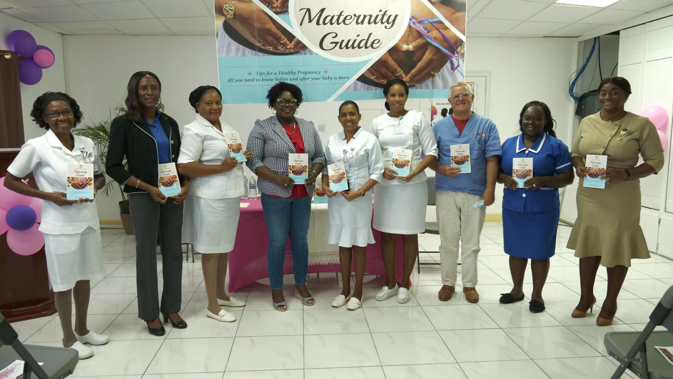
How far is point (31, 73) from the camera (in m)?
5.168
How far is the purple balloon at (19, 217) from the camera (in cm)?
292.2
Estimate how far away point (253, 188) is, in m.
4.000
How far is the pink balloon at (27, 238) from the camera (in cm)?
301.0
